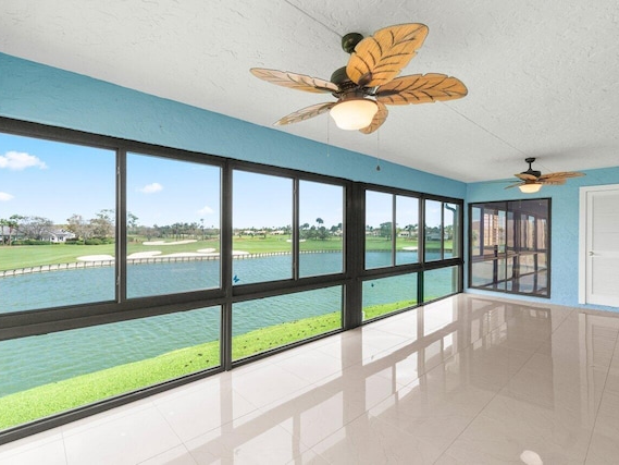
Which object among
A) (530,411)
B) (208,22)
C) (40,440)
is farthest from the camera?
(530,411)

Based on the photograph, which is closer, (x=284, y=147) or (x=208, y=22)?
(x=208, y=22)

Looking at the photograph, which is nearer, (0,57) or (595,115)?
(0,57)

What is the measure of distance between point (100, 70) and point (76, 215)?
1.17m

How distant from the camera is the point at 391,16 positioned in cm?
172

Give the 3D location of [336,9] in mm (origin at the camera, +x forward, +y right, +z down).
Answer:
(1664, 145, -1215)

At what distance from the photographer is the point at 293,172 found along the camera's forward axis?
12.7 feet

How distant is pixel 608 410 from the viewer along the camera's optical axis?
2.57m

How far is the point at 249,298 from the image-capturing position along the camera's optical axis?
135 inches

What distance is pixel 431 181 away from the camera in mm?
6443

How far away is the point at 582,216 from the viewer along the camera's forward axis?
606cm

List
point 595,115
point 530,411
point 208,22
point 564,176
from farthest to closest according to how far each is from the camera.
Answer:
1. point 564,176
2. point 595,115
3. point 530,411
4. point 208,22

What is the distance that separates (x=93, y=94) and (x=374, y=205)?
13.2ft

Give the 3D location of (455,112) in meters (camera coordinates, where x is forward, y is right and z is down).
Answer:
(3.18, 1.49, -1.23)

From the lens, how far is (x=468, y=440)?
218cm

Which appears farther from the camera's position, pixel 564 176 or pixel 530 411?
pixel 564 176

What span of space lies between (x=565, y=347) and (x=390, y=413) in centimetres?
293

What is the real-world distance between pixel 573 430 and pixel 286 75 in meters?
3.14

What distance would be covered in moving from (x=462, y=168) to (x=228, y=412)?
5583 millimetres

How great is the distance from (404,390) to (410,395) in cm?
10

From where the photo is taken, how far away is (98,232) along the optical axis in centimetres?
255

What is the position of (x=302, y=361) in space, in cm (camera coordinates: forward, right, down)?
(347, -8, 146)

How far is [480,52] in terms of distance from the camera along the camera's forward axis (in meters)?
2.10
